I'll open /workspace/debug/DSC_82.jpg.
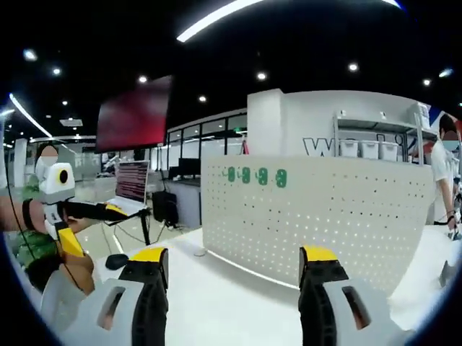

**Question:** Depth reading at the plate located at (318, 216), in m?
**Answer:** 0.307

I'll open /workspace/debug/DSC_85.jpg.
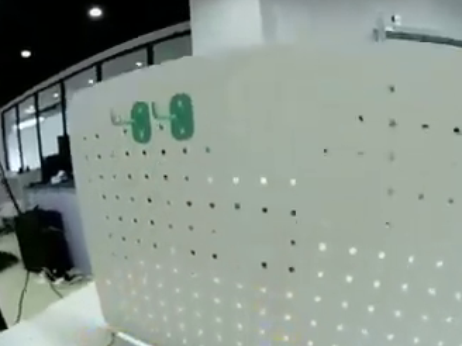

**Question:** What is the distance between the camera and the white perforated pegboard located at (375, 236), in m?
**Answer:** 0.210

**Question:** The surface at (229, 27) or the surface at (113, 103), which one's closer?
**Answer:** surface at (113, 103)

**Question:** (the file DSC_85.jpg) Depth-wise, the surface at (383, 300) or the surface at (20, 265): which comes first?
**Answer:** surface at (383, 300)

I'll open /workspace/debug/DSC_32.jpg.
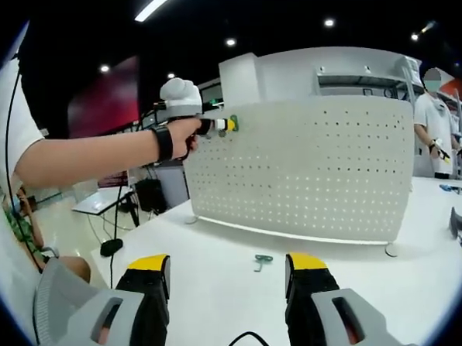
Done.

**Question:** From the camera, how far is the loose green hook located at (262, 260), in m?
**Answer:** 0.351

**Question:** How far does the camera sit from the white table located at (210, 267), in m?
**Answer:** 0.349

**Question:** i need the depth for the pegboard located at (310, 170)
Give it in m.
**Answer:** 0.359

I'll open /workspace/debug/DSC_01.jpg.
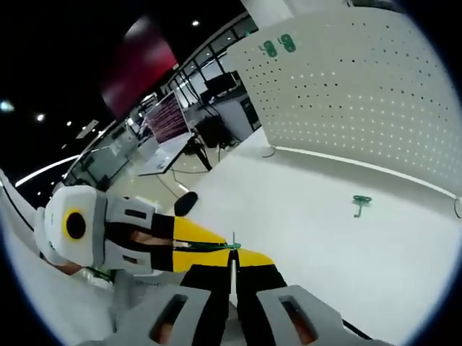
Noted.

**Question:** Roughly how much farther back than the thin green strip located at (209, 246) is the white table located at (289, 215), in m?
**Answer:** 0.181

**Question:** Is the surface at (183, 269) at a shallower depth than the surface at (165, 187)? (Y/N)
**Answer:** Y

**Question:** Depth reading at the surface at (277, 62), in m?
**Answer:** 0.271

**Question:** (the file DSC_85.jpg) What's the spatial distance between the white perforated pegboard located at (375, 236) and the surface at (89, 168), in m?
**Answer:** 0.329

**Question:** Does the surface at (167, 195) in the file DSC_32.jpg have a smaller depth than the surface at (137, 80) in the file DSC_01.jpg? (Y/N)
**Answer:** N

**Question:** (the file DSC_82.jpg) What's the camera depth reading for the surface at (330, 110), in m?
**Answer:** 2.129

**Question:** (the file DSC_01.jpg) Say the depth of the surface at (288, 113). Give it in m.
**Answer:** 0.371

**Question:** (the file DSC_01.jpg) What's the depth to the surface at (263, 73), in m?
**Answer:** 0.327

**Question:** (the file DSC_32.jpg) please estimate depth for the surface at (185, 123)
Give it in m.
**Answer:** 0.269

